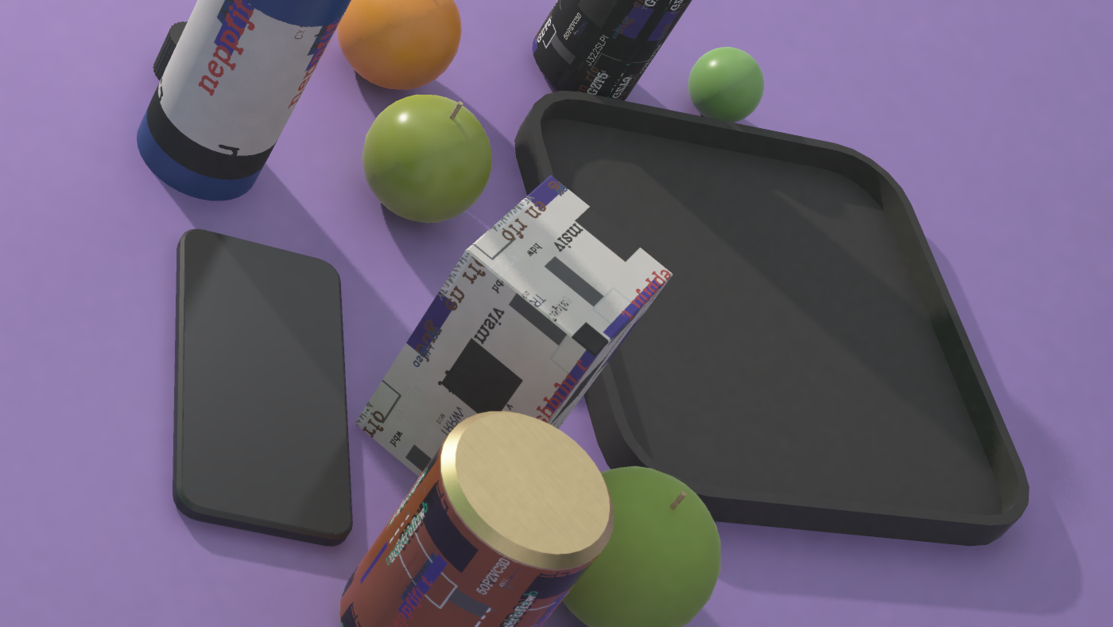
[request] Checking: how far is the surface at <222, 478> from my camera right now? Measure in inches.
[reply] 35.8
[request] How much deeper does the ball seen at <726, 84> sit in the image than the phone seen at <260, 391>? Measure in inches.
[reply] 10.7
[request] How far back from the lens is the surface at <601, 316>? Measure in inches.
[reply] 35.8
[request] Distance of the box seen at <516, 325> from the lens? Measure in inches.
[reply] 35.6
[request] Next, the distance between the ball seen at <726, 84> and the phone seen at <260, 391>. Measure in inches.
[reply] 15.2
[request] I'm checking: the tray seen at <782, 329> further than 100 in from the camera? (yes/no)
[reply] no
